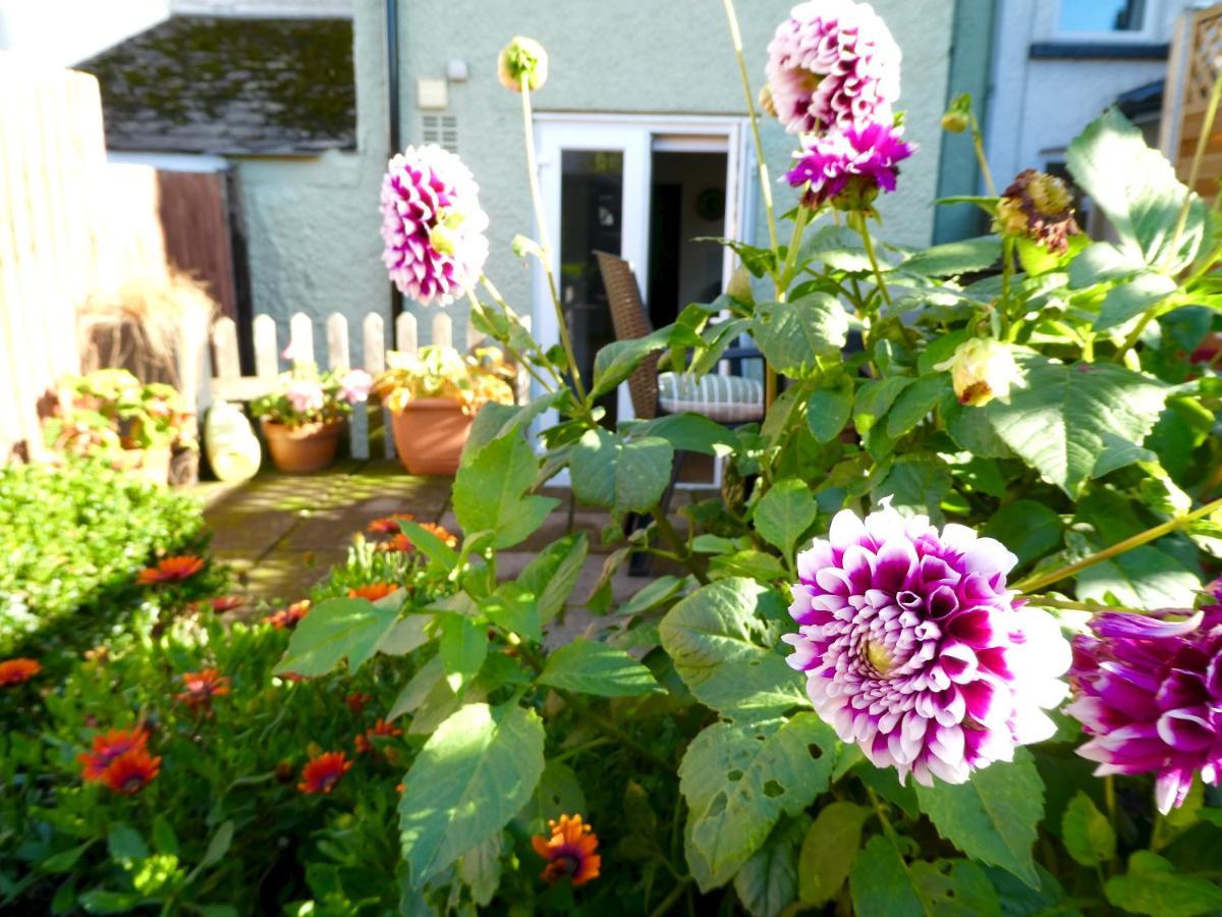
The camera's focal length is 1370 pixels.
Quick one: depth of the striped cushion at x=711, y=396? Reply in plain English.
The estimated depth of the striped cushion at x=711, y=396 from the camera is 4.90 m.
